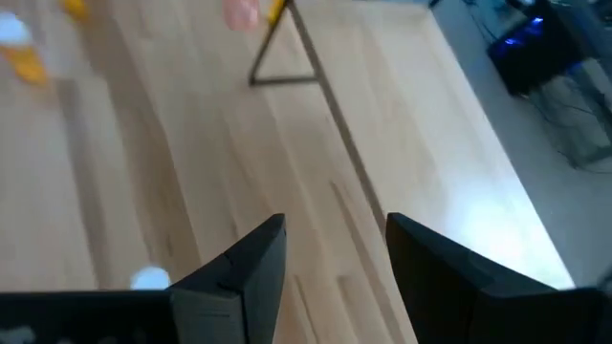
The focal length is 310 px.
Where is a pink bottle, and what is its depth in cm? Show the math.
Position in the image: (243, 15)
Edge pixels: (224, 15), (258, 15)
Size in pixels = 258 - 224 = 34 px
Actual size ~ 4.9 cm
Distance from the camera = focal length * actual size / size in pixels = 310 * 4.9 / 34 = 44.7 cm
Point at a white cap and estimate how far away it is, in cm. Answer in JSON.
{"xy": [15, 36], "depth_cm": 25.4}
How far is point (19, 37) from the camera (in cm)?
25.5
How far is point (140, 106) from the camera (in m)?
0.334
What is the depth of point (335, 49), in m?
0.281
